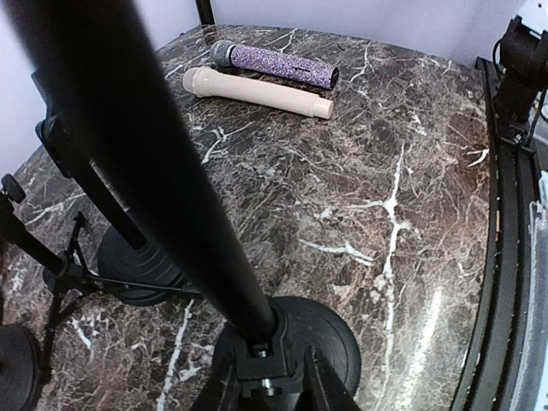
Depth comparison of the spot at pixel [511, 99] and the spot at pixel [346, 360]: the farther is the spot at pixel [511, 99].
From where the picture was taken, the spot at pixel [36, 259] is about 17.6 centimeters away.
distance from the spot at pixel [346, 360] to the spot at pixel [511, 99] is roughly 41.7 centimeters
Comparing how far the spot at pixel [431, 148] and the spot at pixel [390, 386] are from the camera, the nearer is the spot at pixel [390, 386].
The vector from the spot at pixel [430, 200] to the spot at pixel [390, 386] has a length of 18.7 centimeters.
